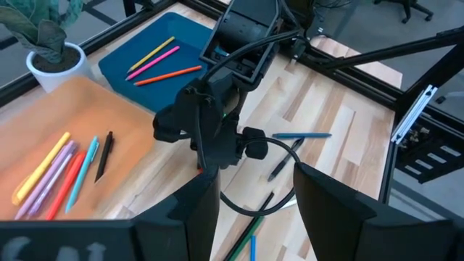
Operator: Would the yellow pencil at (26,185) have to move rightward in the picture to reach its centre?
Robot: Yes
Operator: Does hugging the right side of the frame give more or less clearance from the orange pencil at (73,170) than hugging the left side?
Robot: More
